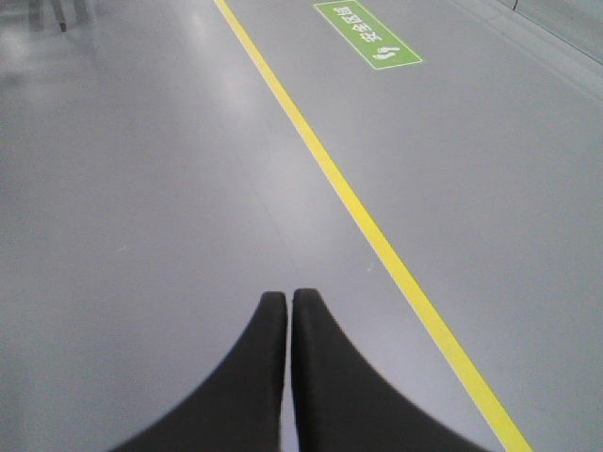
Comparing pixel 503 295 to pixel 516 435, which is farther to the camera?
pixel 503 295

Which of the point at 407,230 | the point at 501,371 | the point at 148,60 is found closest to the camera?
the point at 501,371

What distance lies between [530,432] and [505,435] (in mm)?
61

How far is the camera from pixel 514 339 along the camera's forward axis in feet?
3.929

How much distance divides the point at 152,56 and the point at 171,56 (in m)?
0.086

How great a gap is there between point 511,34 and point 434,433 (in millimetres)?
2888

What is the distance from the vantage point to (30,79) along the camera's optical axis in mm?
1992

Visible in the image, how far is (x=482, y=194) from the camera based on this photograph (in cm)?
158.8

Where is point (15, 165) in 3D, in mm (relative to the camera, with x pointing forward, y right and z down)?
(1602, -931, -136)

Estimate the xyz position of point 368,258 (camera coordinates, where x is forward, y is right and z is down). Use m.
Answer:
(1.368, 0.237, 0.158)

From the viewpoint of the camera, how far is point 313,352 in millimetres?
96

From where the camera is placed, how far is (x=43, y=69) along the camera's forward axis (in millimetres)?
2061

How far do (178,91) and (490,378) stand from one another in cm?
155.6

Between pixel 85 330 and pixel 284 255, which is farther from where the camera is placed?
pixel 284 255

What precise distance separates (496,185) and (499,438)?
0.879 meters

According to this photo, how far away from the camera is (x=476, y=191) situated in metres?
1.598

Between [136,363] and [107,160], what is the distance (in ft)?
2.603

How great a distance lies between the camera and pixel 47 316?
3.930 feet

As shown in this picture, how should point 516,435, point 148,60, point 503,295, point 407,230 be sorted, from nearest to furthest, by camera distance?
1. point 516,435
2. point 503,295
3. point 407,230
4. point 148,60

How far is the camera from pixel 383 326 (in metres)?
1.210

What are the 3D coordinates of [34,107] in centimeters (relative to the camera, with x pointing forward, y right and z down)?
(184.8, -100.0, -38.4)

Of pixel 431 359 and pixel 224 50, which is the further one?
pixel 224 50

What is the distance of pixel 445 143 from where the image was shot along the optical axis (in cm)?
178.6
